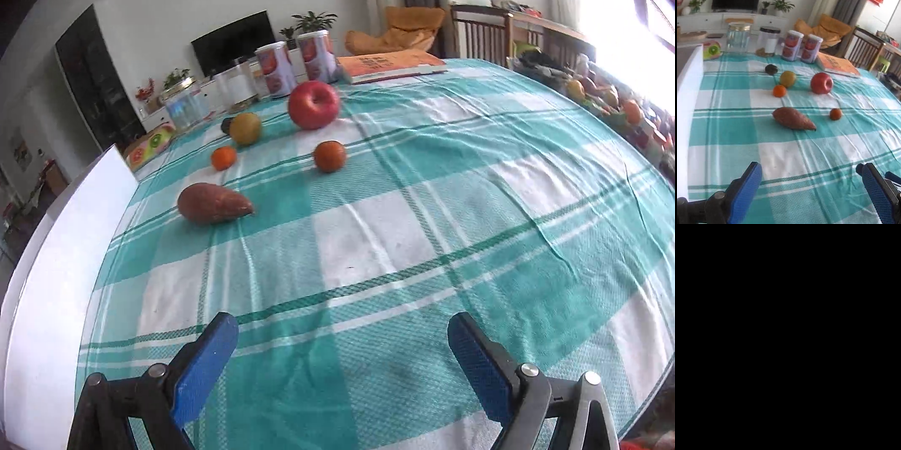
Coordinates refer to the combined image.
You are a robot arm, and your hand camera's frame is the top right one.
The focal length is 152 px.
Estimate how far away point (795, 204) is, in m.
0.211
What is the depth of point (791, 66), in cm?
54.6
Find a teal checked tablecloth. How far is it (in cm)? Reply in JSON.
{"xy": [825, 157], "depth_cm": 29.8}
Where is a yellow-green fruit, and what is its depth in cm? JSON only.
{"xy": [787, 78], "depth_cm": 40.8}
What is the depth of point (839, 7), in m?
2.127
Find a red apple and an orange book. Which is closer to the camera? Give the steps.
Red apple: at (821, 83), depth ≈ 42.7 cm
Orange book: at (839, 65), depth ≈ 65.3 cm
Comparison: 42.7 < 65.3
Answer: red apple
